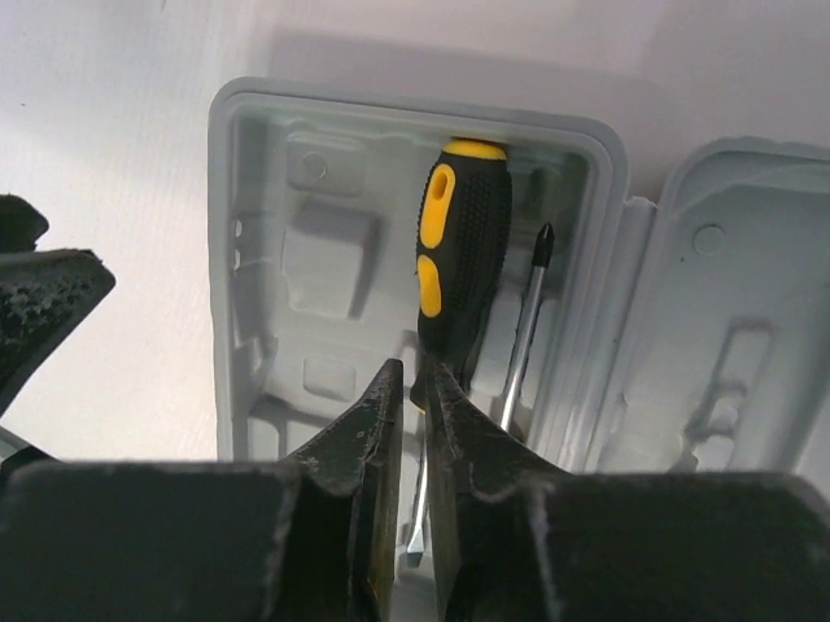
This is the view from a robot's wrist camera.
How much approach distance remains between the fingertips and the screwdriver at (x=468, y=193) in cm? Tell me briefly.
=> 2.9 centimetres from the fingertips.
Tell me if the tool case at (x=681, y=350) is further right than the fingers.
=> Yes.
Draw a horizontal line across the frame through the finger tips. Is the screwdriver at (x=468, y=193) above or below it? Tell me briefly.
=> In the frame, the screwdriver at (x=468, y=193) is above the finger tips.
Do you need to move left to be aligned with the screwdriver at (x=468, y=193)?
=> No.
